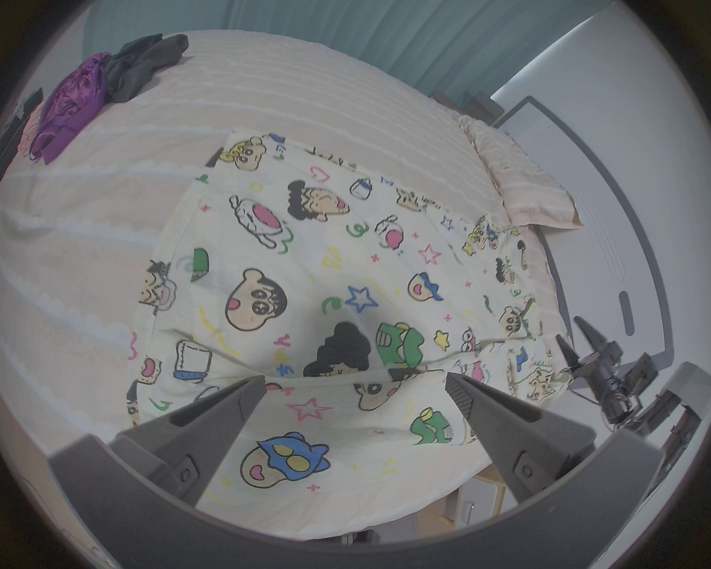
The spot at pixel column 483, row 146 or the spot at pixel column 289, row 274: which one is nearer the camera? spot at pixel column 289, row 274
The spot at pixel column 434, row 156 or the spot at pixel column 231, row 279: which one is nearer the camera? spot at pixel column 231, row 279
The spot at pixel column 397, row 136 or the spot at pixel column 518, row 225: which one is nearer the camera? spot at pixel column 397, row 136
What's the depth to the spot at pixel column 290, row 292? [centimetres] 13.9
Checking: how far is the spot at pixel column 231, row 279 from the spot at pixel column 289, row 274? [centimetres] 4.3
